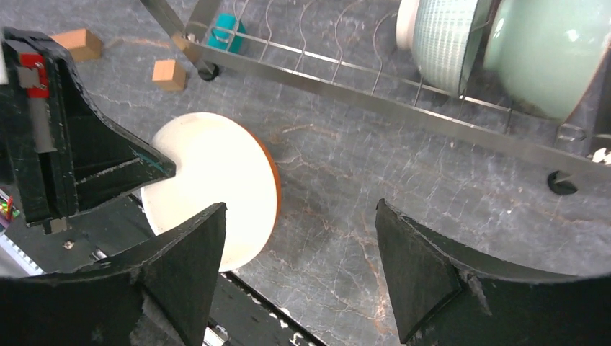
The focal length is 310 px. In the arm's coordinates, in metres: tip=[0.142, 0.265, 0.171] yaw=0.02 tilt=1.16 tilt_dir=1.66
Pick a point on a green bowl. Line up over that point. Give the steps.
Green bowl: at (550, 34)
Spot straight below the gripper: (327, 235)
Gap right in the picture ~ 0.151 m
Gap up in the picture ~ 0.113 m
Picture right, in the arm's axes = (cos(yaw), sin(yaw)) = (cos(0.02), sin(0.02)) = (1.000, 0.020)
Picture up, in the arm's axes = (-sin(yaw), cos(yaw)) = (-0.020, 1.000)
Move = gap right * picture right + gap up * picture up = 0.151 * (1.000, 0.020) + 0.113 * (-0.020, 1.000) = (0.149, 0.116) m
Target = tip + move = (0.142, 0.265) + (0.149, 0.116) = (0.291, 0.381) m
Distance to move = sqrt(0.149**2 + 0.116**2) = 0.189 m
Lined up before moving (within 0.02 m)? 0.189 >= 0.02, so no
